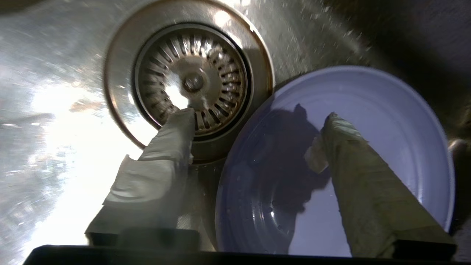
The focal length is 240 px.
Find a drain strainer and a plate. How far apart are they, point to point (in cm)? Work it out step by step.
Drain strainer: at (190, 74), depth: about 18.1 cm
Plate: at (278, 218), depth: about 19.1 cm
Offset in the image plane: about 13.4 cm
Depth offset = 19.1 - 18.1 = 1.0 cm
Distance = sqrt(offset in the image plane^2 + depth offset^2) = sqrt(13.4^2 + 1.0^2) = 13.4 cm
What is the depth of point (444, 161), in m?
0.21
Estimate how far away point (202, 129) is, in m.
0.18
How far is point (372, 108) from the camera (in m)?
0.20
